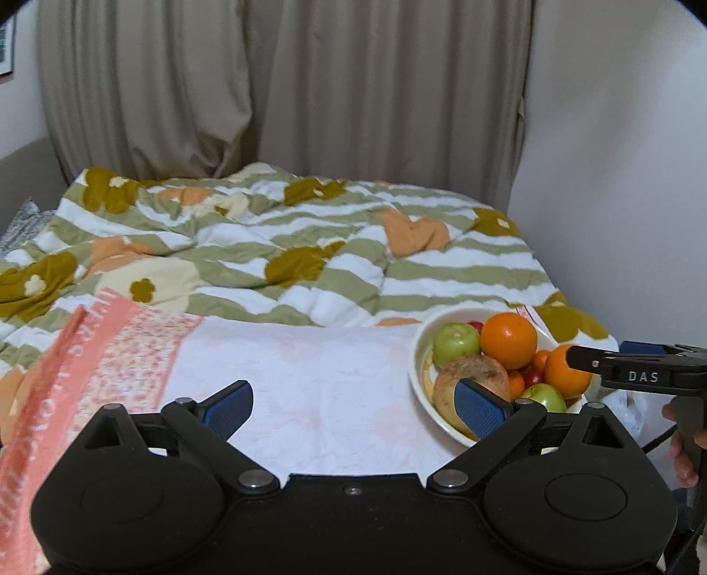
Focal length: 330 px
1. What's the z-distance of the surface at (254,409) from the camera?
Roughly 30.0 cm
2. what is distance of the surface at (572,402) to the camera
Roughly 28.3 cm
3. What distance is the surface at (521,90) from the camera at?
Roughly 99.7 cm
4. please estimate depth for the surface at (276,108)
Roughly 110.9 cm
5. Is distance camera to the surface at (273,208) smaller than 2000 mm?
Yep
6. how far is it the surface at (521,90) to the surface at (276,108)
Roughly 99.7 cm
